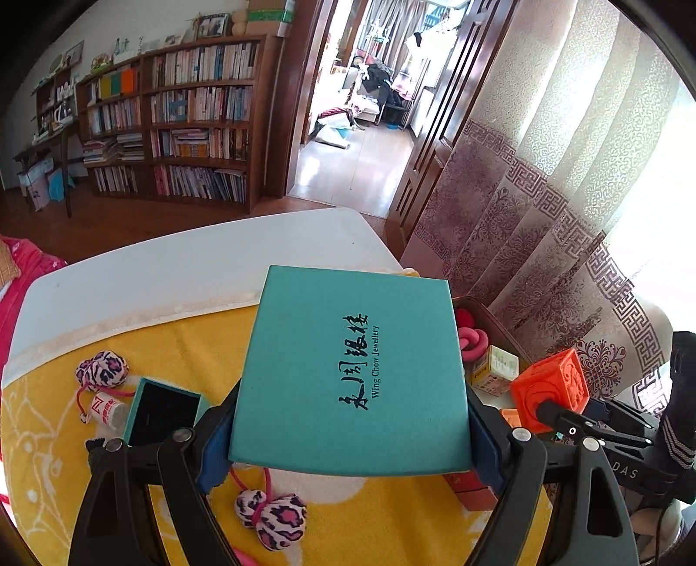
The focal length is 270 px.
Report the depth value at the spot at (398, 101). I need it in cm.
354.9 cm
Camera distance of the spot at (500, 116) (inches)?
20.1 in
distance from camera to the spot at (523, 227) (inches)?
16.0 in
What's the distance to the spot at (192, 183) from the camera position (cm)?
143.8 cm
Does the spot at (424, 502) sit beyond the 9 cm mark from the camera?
yes
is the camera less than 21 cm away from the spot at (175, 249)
no
